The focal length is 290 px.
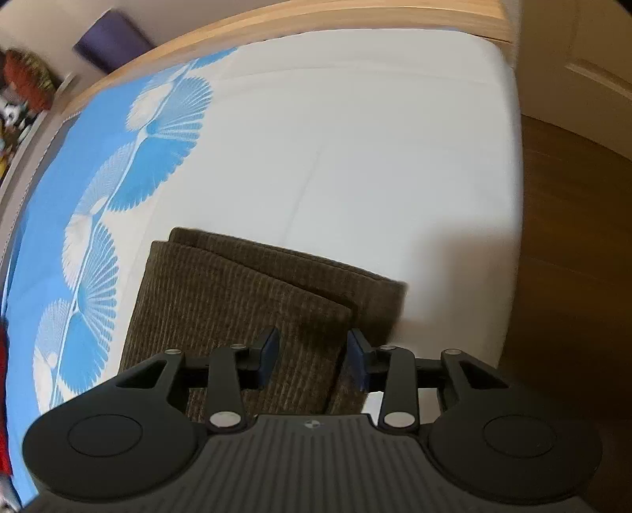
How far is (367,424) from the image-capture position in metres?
0.057

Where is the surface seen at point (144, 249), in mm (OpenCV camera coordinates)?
(-202, -20, 318)

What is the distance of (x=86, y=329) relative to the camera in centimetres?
33.0

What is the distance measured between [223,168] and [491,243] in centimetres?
27.4

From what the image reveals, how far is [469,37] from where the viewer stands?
24.7cm

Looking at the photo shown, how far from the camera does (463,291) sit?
0.619 ft

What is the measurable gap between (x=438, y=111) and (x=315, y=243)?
0.173 m

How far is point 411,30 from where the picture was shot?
27.8 cm

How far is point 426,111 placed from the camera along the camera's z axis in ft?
0.781

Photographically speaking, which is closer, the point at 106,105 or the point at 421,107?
the point at 421,107

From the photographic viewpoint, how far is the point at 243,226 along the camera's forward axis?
0.272 metres

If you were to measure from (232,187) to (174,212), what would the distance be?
84 mm

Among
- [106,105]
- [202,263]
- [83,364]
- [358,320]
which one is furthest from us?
[106,105]

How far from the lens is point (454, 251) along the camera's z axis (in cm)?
19.9

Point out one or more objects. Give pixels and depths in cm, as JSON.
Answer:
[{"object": "folded legs", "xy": [237, 300], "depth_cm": 20.8}]

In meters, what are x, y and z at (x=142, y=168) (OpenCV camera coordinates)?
(-0.254, -0.147, 0.376)

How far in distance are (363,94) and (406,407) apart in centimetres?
29.9

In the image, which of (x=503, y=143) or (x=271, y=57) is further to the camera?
(x=271, y=57)
